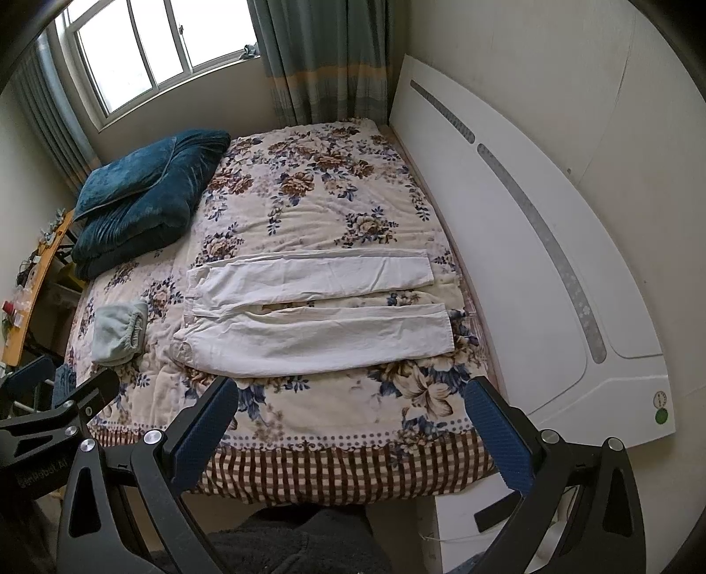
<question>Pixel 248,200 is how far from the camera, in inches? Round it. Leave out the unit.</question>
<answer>42</answer>
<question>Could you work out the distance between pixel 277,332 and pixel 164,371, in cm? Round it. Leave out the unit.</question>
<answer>45</answer>
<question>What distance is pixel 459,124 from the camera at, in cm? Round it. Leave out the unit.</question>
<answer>75</answer>
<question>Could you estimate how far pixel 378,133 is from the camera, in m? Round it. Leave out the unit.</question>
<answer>1.25</answer>
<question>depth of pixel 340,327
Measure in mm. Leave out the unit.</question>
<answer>808</answer>
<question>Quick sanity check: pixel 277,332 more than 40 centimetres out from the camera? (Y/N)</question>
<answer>Y.</answer>
